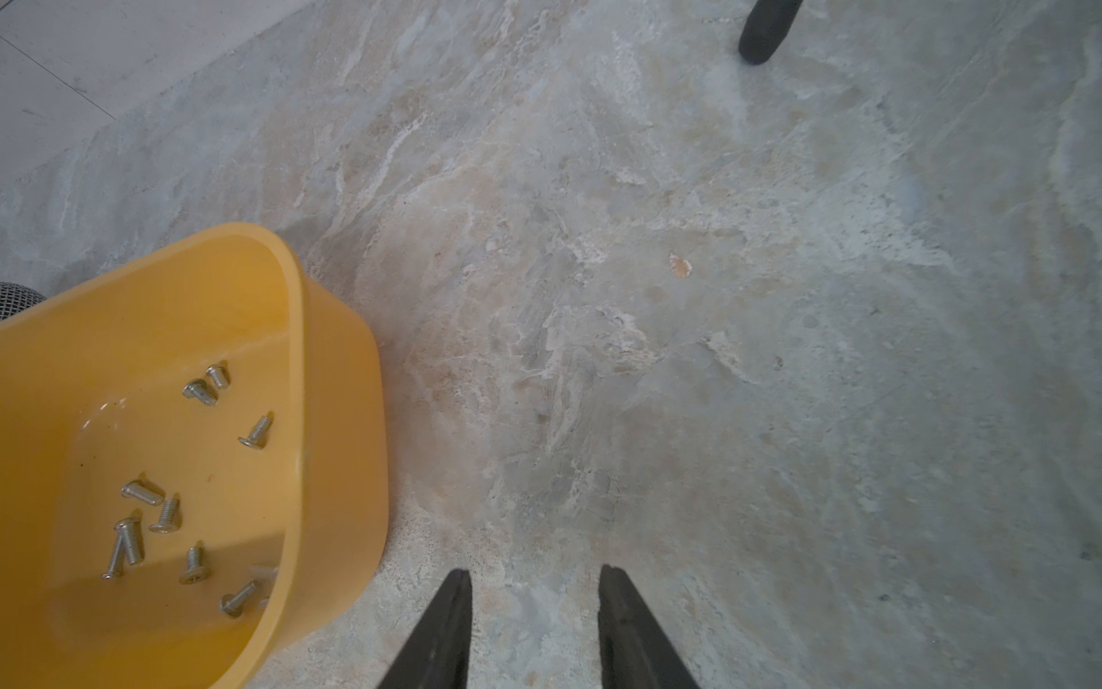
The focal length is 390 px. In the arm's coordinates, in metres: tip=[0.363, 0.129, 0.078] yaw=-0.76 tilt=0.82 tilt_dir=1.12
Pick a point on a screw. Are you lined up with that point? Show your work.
Screw: at (231, 604)
Where the gripper would land if it went straight down: (585, 551)
Error right in the image ≈ -0.169 m
Error up in the image ≈ -0.028 m
Image right, in the arm's axes = (cos(yaw), sin(yaw)) = (cos(-0.76), sin(-0.76)) = (0.725, -0.689)
Image up, in the arm's axes = (-sin(yaw), cos(yaw)) = (0.689, 0.725)
Move = error right * image right + error up * image up = -0.169 * (0.725, -0.689) + (-0.028) * (0.689, 0.725) = (-0.142, 0.096) m
New position = tip + move = (0.363, 0.129) + (-0.142, 0.096) = (0.221, 0.225) m
Distance to move = sqrt((-0.142)^2 + 0.096^2) = 0.171 m
Lined up (within 0.02 m)? 0.171 >= 0.02, so no
